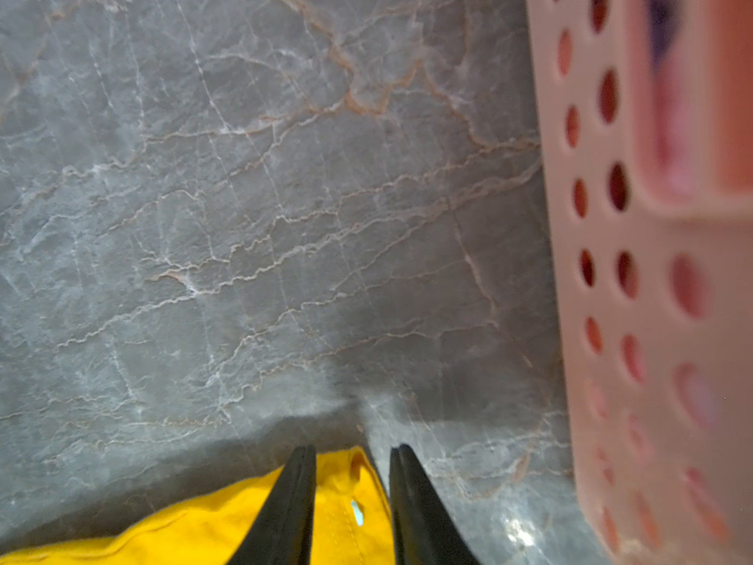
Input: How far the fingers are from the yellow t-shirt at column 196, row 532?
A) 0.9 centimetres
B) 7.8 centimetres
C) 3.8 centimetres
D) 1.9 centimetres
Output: B)
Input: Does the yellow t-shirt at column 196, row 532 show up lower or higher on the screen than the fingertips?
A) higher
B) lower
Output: B)
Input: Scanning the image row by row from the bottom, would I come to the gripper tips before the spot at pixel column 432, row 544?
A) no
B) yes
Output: A)
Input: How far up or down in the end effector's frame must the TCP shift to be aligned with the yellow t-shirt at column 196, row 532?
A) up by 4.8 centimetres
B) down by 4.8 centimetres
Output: B)
